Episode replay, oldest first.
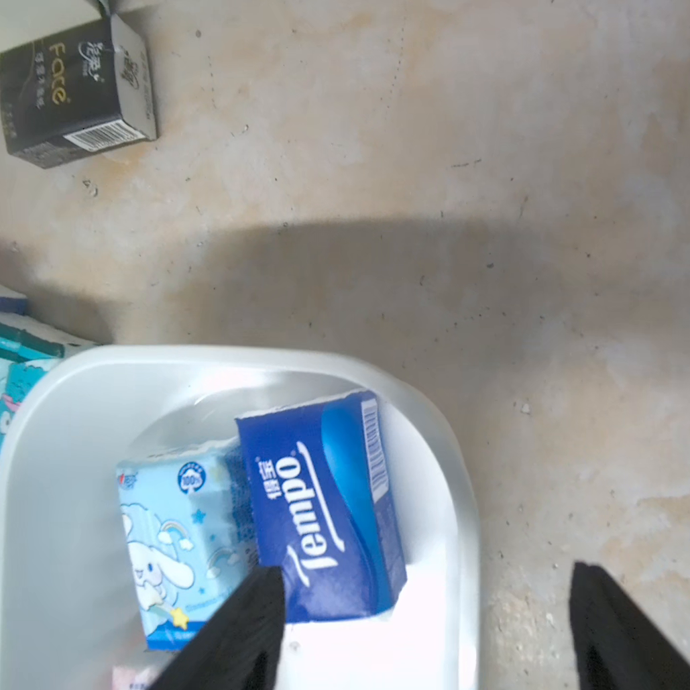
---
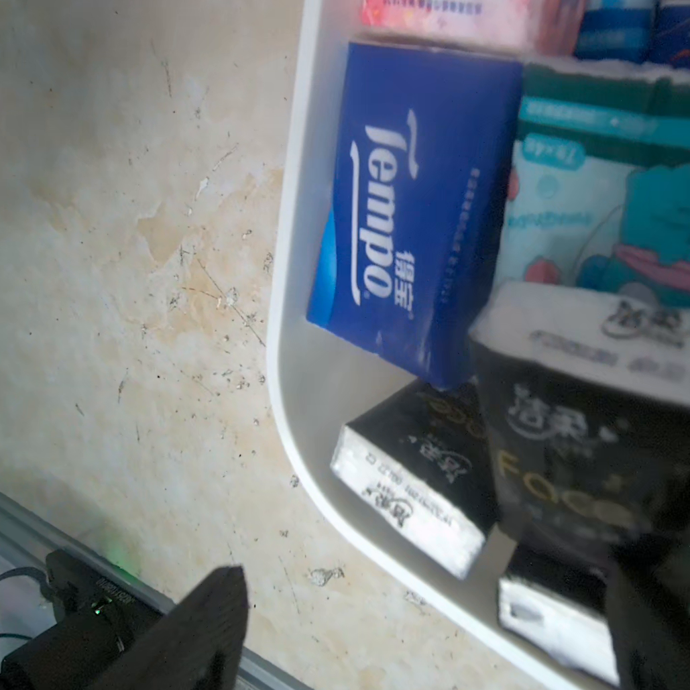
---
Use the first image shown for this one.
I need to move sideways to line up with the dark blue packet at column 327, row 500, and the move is 0.03 m left.
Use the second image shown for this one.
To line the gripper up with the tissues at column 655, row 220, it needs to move 0.04 m right.
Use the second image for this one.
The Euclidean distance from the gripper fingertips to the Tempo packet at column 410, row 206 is 0.08 m.
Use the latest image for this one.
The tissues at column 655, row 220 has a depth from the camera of 0.08 m.
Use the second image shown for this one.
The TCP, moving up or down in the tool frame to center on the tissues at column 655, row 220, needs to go 0.07 m up.
